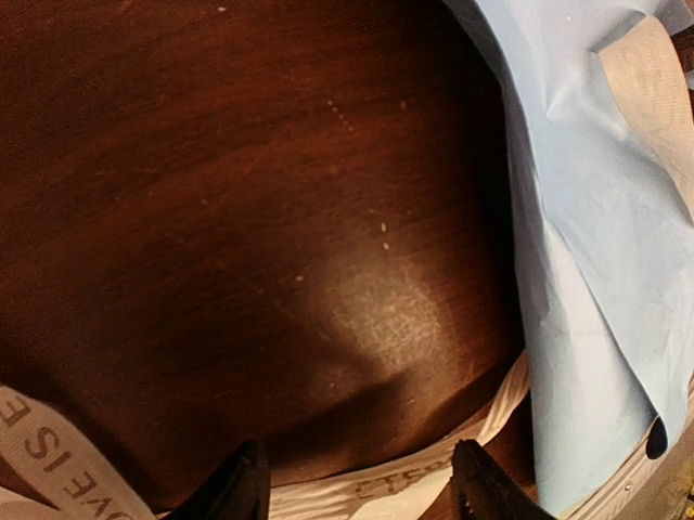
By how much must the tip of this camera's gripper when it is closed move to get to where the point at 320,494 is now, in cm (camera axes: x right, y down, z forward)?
(-1.3, 2.5, 1.8)

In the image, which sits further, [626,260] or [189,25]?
[626,260]

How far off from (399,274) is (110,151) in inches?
3.51

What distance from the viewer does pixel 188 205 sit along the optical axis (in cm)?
8.5

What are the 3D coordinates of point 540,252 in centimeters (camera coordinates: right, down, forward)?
(4.6, -0.4, 8.2)

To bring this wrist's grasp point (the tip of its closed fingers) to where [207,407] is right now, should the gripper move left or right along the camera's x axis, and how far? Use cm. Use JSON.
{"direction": "left", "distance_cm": 4.4}

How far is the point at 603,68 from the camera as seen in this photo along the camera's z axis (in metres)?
0.084

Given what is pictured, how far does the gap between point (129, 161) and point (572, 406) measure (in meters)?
0.149

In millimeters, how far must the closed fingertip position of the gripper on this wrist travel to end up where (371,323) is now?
41

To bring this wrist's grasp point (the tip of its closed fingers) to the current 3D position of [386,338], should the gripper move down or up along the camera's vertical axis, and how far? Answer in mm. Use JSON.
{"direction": "up", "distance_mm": 32}

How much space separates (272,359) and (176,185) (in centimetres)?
5.4

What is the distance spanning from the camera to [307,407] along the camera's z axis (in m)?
0.106

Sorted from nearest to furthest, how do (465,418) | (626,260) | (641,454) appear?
(626,260)
(465,418)
(641,454)

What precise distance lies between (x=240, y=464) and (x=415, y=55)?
4.94 inches

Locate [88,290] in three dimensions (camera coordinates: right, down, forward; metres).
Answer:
(-0.071, 0.005, 0.079)

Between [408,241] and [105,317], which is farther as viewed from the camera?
[408,241]

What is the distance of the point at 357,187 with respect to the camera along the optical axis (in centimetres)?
10.1

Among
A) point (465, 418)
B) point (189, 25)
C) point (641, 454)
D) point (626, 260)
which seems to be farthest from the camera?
point (641, 454)

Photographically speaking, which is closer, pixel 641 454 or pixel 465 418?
pixel 465 418

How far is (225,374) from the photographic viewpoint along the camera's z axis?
0.313 feet

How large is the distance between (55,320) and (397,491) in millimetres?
128

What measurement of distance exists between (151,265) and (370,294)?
62 mm

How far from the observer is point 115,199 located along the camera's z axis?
0.257 feet

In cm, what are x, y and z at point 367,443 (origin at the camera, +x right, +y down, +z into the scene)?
(0.4, 5.9, 11.6)

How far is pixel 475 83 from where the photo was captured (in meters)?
0.109

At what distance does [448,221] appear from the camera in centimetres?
11.3

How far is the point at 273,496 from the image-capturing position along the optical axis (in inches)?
4.15
